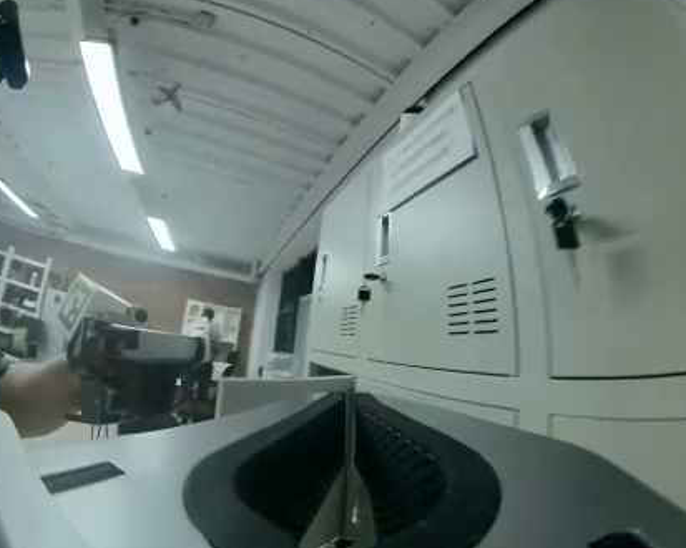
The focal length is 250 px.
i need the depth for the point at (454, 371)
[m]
0.26 meters.

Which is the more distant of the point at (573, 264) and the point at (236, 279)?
The point at (236, 279).

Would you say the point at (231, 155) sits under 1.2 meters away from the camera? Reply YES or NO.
NO.

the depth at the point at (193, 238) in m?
3.92 meters.

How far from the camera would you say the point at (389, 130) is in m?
1.41 meters.

